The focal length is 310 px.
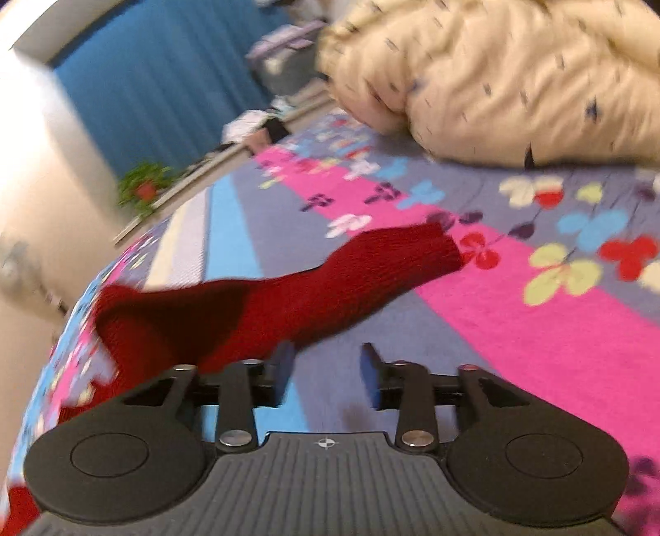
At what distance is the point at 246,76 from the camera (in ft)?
6.281

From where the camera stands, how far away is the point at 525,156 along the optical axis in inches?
11.65

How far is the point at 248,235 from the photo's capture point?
558mm

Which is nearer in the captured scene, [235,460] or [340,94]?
[235,460]

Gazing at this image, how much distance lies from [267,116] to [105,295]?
1763mm

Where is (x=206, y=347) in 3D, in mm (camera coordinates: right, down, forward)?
(-123, 72, 291)

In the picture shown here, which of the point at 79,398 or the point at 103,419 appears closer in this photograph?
the point at 103,419

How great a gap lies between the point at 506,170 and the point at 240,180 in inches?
34.71

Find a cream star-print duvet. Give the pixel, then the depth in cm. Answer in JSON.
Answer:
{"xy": [515, 74], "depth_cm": 24.7}

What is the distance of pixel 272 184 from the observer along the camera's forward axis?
2.518 ft

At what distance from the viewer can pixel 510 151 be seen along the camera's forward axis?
0.304 metres

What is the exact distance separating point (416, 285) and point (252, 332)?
16.0 centimetres

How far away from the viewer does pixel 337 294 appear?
0.272 m

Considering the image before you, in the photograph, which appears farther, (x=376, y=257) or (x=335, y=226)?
(x=335, y=226)

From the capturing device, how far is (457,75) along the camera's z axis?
0.297m

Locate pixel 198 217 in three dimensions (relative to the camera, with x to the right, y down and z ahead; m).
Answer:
(-0.395, -0.178, 0.878)

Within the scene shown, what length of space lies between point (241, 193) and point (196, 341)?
66.5 centimetres

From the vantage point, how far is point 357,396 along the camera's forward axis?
20.5cm
